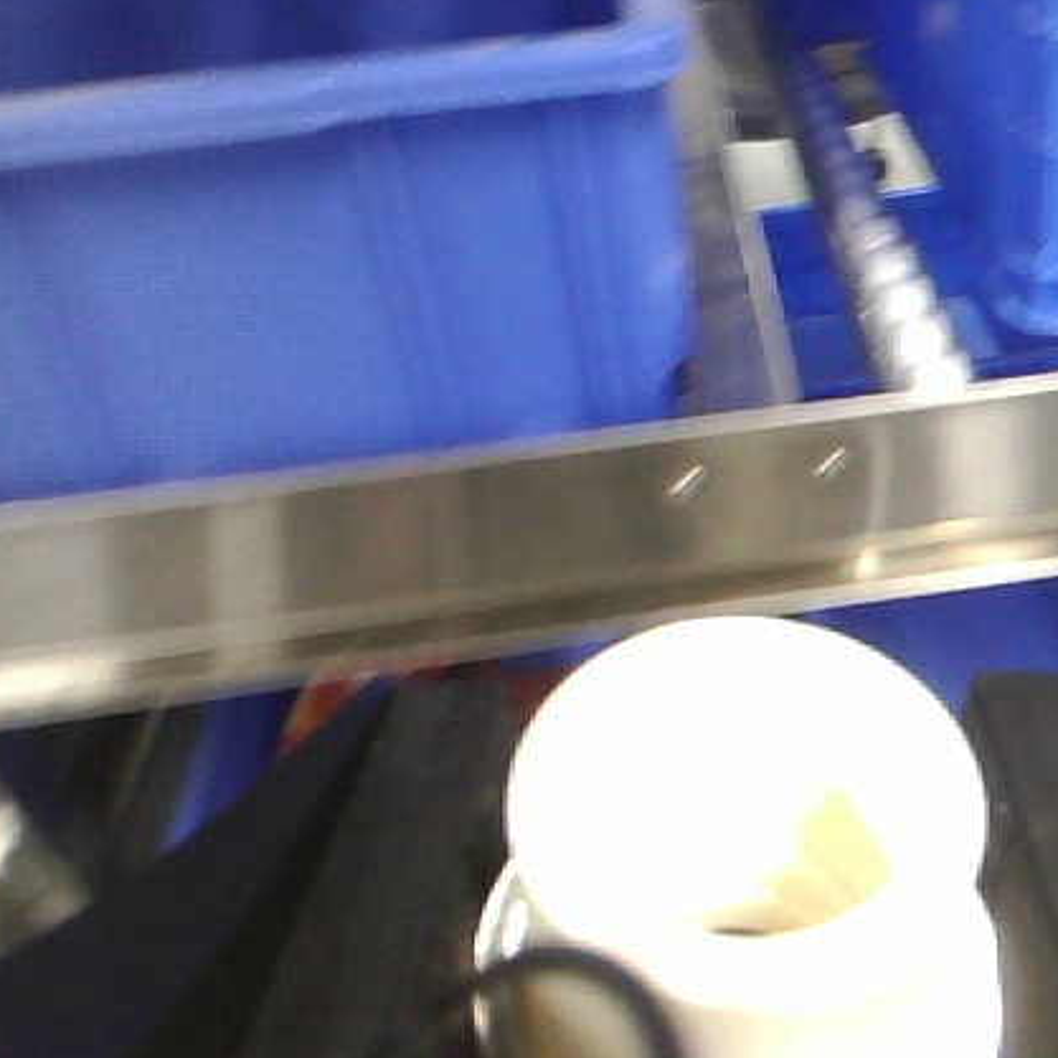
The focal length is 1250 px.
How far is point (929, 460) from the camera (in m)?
0.505
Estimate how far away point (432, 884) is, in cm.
9.3
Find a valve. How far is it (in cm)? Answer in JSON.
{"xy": [744, 800], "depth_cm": 11.3}
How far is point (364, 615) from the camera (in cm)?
50.6
